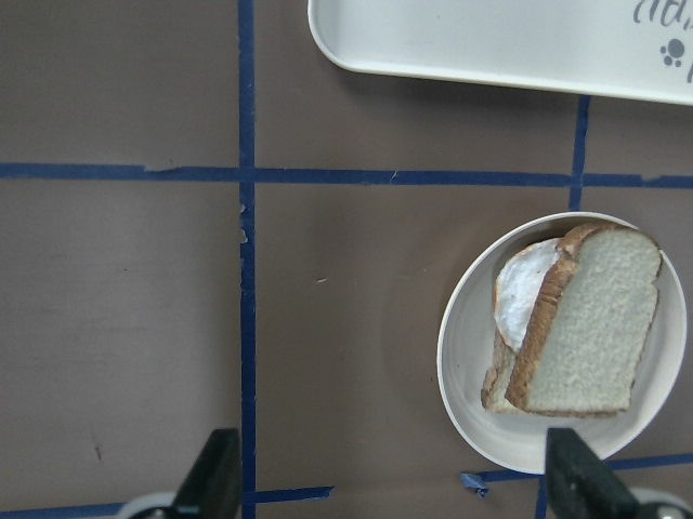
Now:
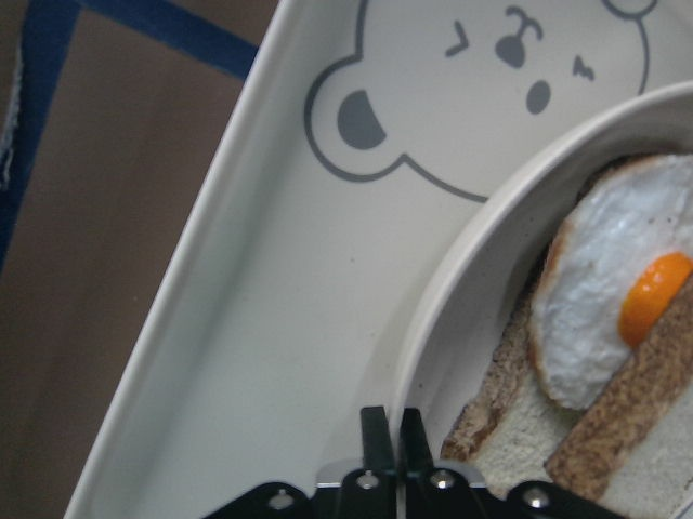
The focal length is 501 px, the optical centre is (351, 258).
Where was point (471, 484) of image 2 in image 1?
on the gripper
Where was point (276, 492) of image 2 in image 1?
on the gripper
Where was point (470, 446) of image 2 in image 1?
on the gripper
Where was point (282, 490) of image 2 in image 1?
on the gripper
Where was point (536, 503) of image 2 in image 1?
on the gripper
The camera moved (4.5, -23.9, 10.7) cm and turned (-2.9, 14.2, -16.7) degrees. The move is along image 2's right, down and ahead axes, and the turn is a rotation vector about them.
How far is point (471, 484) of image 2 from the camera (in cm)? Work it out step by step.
In image 1: it moves with the camera, so can't triangulate
Depth by eye ≈ 11.4 cm
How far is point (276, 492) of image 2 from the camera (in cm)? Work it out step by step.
In image 1: it moves with the camera, so can't triangulate
Depth by eye ≈ 11.1 cm
